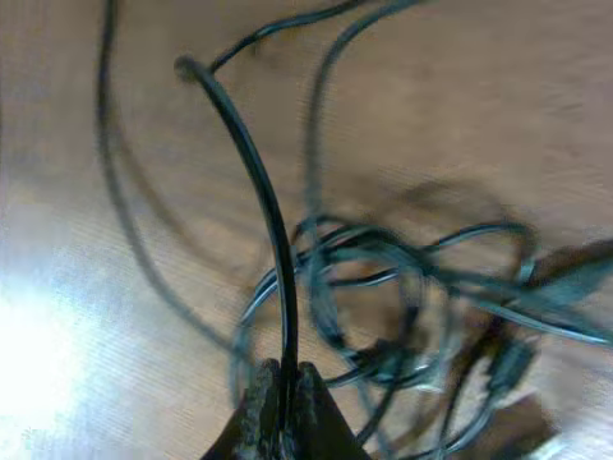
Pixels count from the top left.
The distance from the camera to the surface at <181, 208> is 18.3 cm.
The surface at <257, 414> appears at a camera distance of 6.6 cm.
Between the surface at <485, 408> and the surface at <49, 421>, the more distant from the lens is the surface at <49, 421>.
